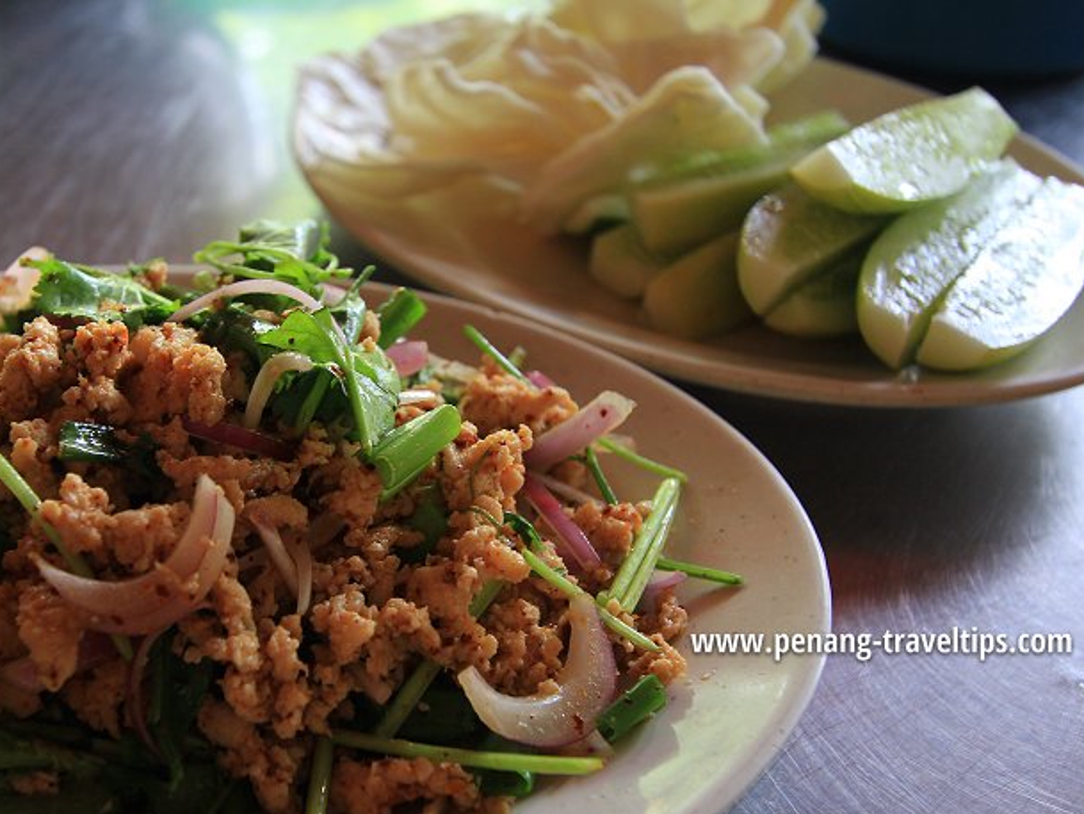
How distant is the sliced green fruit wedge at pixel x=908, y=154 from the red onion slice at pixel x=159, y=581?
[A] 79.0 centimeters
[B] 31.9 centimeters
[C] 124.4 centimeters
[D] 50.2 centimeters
B
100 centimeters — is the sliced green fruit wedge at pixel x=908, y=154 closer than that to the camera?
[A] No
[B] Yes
B
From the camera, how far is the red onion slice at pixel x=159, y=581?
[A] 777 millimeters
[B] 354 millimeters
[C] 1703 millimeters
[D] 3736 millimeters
B
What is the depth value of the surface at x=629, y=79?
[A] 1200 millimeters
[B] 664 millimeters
B
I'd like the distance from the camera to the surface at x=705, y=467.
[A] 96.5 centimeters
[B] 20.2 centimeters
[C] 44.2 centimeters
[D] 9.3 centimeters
C
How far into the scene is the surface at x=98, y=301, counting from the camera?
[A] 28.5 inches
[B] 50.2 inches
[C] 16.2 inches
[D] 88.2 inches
C
